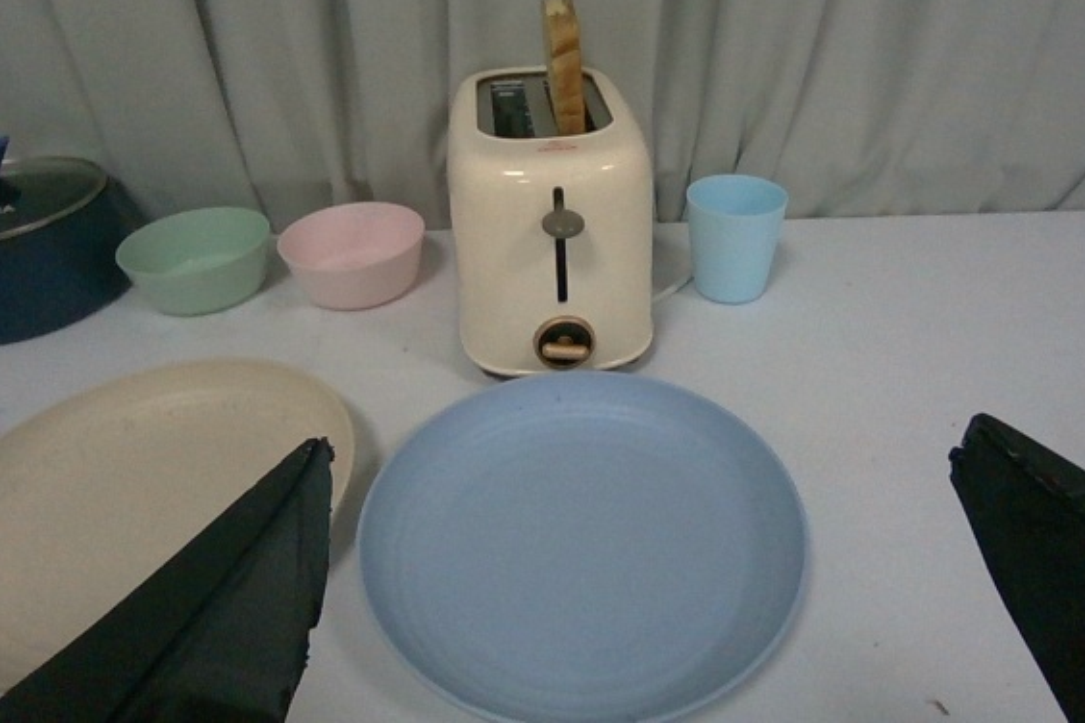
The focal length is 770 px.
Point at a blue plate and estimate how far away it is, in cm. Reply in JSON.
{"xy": [581, 541], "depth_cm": 40.3}
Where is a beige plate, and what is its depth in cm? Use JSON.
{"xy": [95, 491], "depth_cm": 44.0}
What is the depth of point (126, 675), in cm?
6.1
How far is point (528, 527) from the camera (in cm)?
41.1
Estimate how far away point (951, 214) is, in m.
0.724
